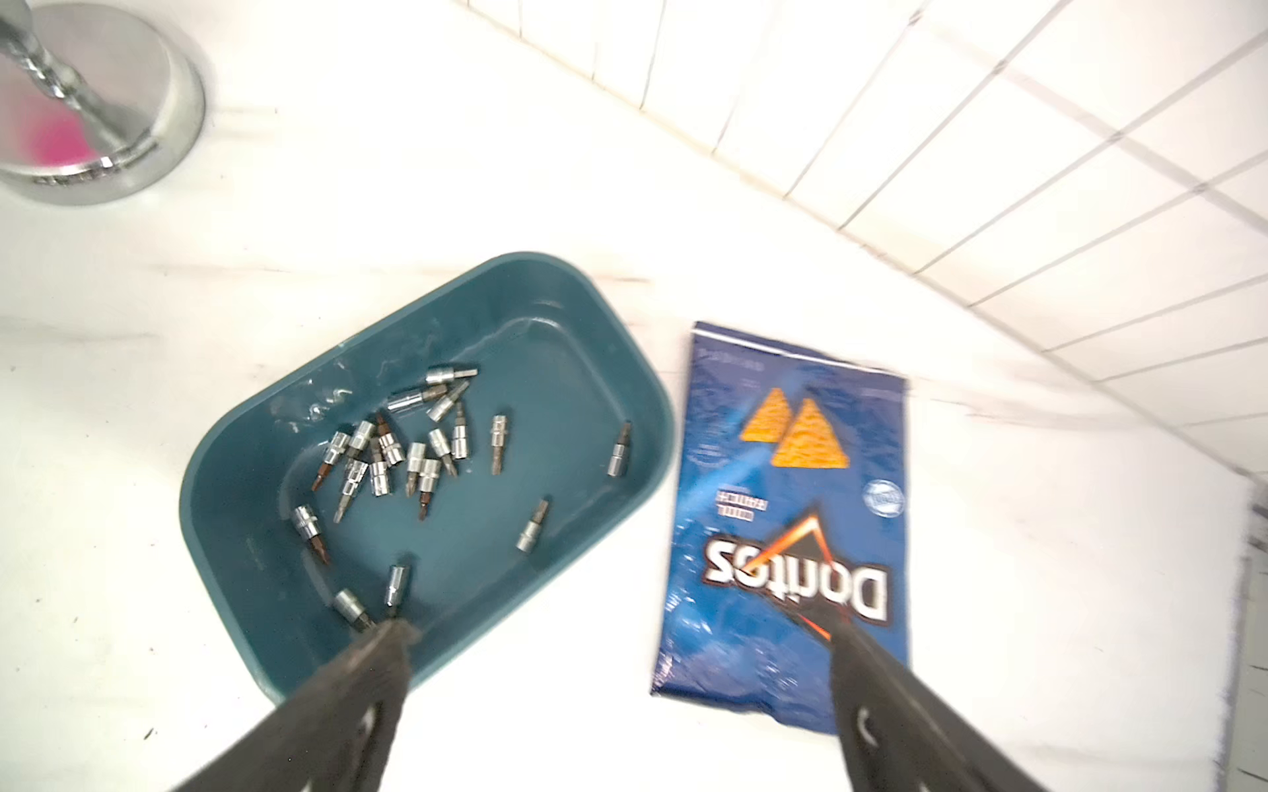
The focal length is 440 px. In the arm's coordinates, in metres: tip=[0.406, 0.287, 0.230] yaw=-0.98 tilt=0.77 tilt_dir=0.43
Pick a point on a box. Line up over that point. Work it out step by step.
Box: at (226, 479)
Spot straight below the gripper: (574, 574)
Offset right in the image: about -0.188 m
Offset up in the image: about 0.048 m
Image right, in the arm's axes = (cos(yaw), sin(yaw)) = (cos(-0.98), sin(-0.98)) = (0.557, -0.830)
Image up, in the arm's axes = (-sin(yaw), cos(yaw)) = (0.830, 0.557)
Move = offset right * image right + offset up * image up = -0.188 * (0.557, -0.830) + 0.048 * (0.830, 0.557) = (-0.065, 0.183) m
Target = tip + move = (0.406, 0.287) + (-0.065, 0.183) = (0.341, 0.470) m
Length of the move = sqrt((-0.065)^2 + 0.183^2) = 0.194 m
Already lined up (within 0.02 m)? 0.194 >= 0.02, so no
